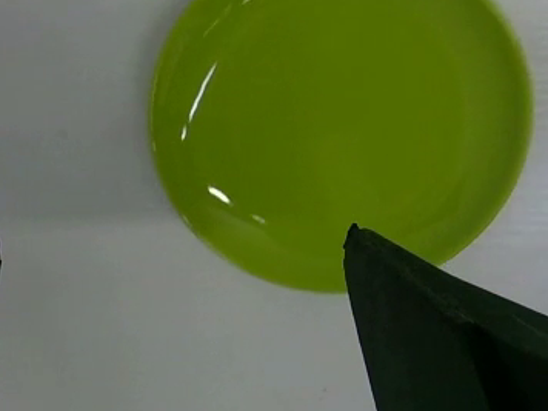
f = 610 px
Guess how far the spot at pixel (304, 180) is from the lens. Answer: around 26.8 centimetres
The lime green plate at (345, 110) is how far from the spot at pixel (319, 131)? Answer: around 1.4 centimetres
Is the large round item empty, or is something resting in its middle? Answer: It is empty.
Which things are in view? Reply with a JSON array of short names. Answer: ["green plate", "white surface", "dark gripper finger"]
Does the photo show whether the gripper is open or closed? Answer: No, only one dark finger is clearly visible, so it can't be told whether the gripper is open or closed.
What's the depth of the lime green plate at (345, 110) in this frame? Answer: around 25.4 centimetres
